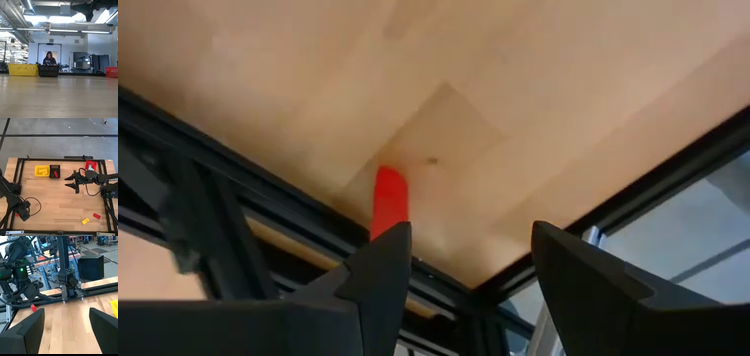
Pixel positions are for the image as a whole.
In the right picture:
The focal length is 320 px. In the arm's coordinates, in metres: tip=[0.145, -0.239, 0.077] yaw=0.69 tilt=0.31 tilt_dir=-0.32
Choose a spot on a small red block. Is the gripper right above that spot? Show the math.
Small red block: at (390, 201)
Going straight down, the gripper lands at: (429, 126)
Offset right in the image ≈ -0.026 m
Offset up in the image ≈ -0.037 m
Image right, in the arm's axes = (cos(yaw), sin(yaw)) = (cos(0.69), sin(0.69)) = (0.771, 0.637)
Image up, in the arm's axes = (-sin(yaw), cos(yaw)) = (-0.637, 0.771)
Move = offset right × image right + offset up × image up = -0.026 × (0.771, 0.637) + (-0.037) × (-0.637, 0.771) = (0.004, -0.045) m
Target = tip + move = (0.145, -0.239) + (0.004, -0.045) = (0.149, -0.284) m
Distance to move = √(0.004² + (-0.045)²) = 0.045 m
Lined up (within 0.02 m)? 0.045 ≥ 0.02, so no
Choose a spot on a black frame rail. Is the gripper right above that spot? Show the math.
Black frame rail: at (236, 212)
Going straight down, the gripper lands at: (429, 126)
Offset right in the image ≈ -0.104 m
Offset up in the image ≈ -0.027 m
Image right, in the arm's axes = (cos(yaw), sin(yaw)) = (cos(0.69), sin(0.69)) = (0.771, 0.637)
Image up, in the arm's axes = (-sin(yaw), cos(yaw)) = (-0.637, 0.771)
Move = offset right × image right + offset up × image up = -0.104 × (0.771, 0.637) + (-0.027) × (-0.637, 0.771) = (-0.063, -0.087) m
Target = tip + move = (0.145, -0.239) + (-0.063, -0.087) = (0.082, -0.326) m
Distance to move = √((-0.063)² + (-0.087)²) = 0.107 m
Lined up (within 0.02 m)? 0.107 ≥ 0.02, so no
